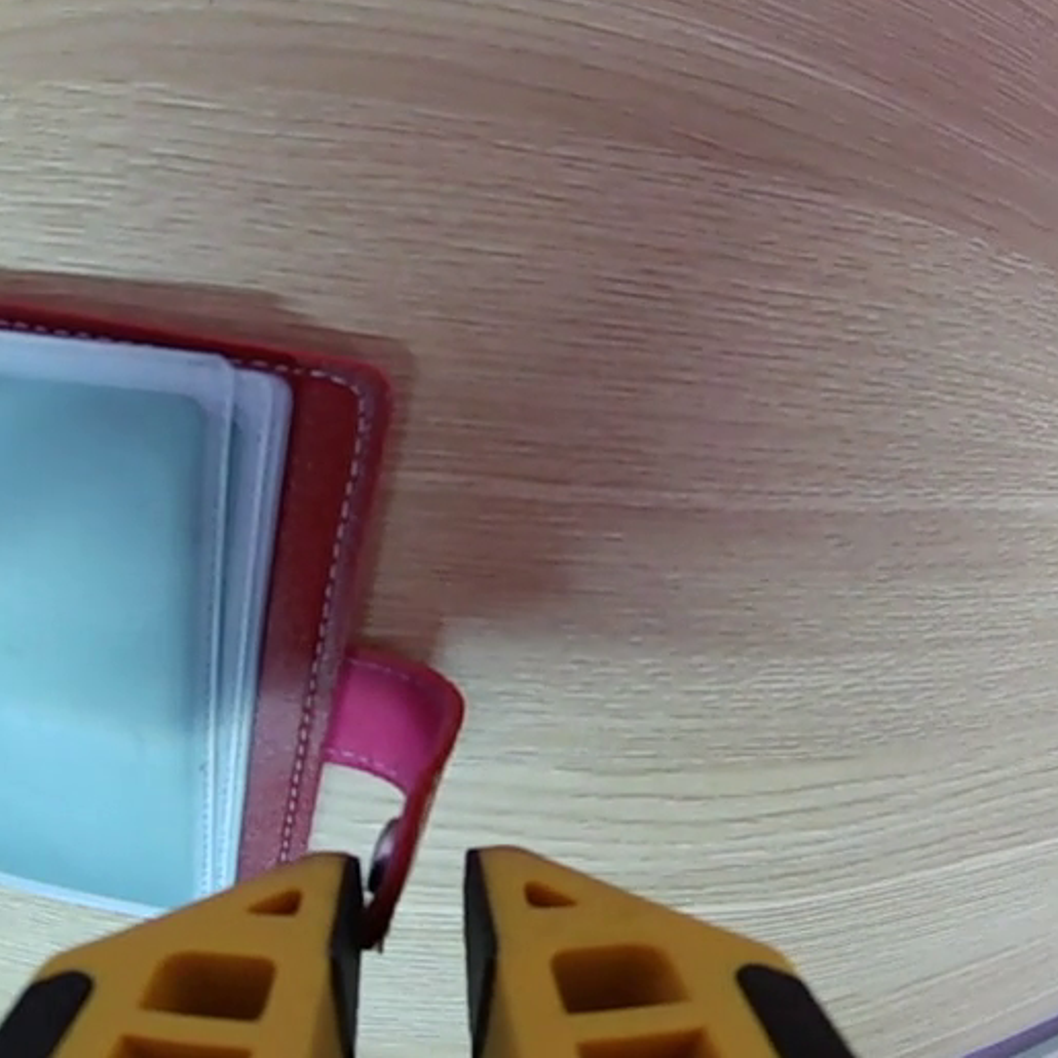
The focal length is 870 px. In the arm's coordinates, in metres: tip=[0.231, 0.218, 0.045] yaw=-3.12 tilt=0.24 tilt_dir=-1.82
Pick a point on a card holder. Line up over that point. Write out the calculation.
Card holder: pixel (52, 561)
Spot straight below the gripper: (404, 741)
Error right in the image ≈ -0.046 m
Error up in the image ≈ 0.030 m
Image right, in the arm's axes = (cos(yaw), sin(yaw)) = (cos(-3.12), sin(-3.12)) = (-1.000, -0.022)
Image up, in the arm's axes = (-sin(yaw), cos(yaw)) = (0.022, -1.000)
Move = error right × image right + error up × image up = -0.046 × (-1.000, -0.022) + 0.030 × (0.022, -1.000) = (0.047, -0.029) m
Target = tip + move = (0.231, 0.218) + (0.047, -0.029) = (0.278, 0.189) m
Length of the move = √(0.047² + (-0.029)²) = 0.055 m
Lined up before the move (within 0.02 m)? 0.055 ≥ 0.02, so no
